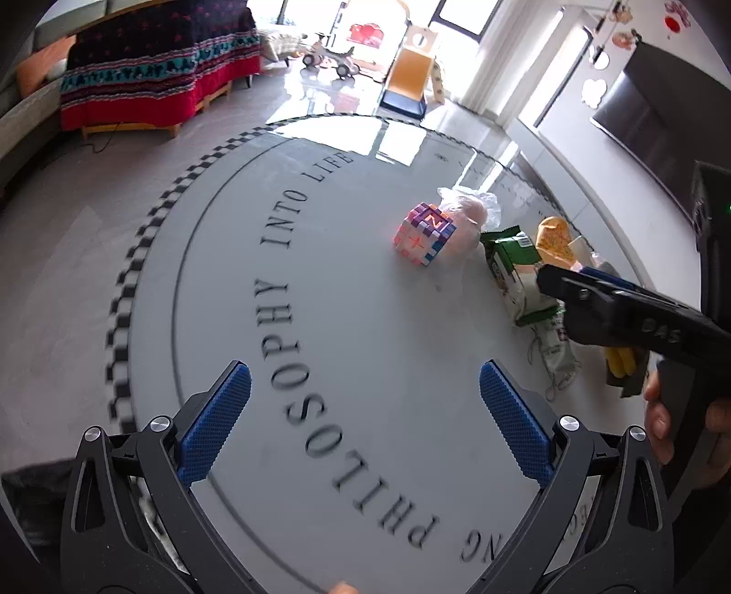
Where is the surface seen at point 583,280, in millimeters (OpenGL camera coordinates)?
(120, 7, -124)

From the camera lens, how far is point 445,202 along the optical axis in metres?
0.270

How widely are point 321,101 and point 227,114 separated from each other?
0.698m

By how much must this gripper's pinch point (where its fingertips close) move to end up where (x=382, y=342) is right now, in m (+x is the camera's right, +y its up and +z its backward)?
(0.011, 0.000, -0.068)

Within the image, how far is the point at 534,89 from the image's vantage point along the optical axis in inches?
93.46

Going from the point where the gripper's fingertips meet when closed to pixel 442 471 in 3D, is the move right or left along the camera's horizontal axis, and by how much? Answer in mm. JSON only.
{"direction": "right", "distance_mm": 50}

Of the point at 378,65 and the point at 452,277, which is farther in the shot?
the point at 378,65

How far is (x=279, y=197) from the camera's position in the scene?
249 millimetres

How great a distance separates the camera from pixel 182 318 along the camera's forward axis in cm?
15.6

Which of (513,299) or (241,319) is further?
(513,299)

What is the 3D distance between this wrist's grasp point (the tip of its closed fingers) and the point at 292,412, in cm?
6.0

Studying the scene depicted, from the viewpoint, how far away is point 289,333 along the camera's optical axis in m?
0.179

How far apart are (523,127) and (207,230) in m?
2.498

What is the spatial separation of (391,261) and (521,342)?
0.491 ft

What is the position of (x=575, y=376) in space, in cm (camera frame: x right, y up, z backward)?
(23.3, -9.5, -24.5)

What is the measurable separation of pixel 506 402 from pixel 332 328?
0.425ft

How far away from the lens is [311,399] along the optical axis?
0.160 meters

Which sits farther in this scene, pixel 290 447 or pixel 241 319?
pixel 241 319

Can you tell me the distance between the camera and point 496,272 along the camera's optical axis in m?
0.273

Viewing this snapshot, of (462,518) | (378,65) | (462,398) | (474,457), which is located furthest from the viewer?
(378,65)

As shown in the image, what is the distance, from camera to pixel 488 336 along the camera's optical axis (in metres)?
0.234

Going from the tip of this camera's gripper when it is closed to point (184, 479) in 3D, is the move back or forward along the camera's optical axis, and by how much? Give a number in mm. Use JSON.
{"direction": "back", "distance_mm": 79}

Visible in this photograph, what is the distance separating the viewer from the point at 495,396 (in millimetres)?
94

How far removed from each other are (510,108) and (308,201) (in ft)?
12.592

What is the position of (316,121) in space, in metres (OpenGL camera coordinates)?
(-0.078, 0.257, -0.366)

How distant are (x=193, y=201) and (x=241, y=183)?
0.172 feet

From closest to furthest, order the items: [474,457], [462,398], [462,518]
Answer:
[462,518], [474,457], [462,398]
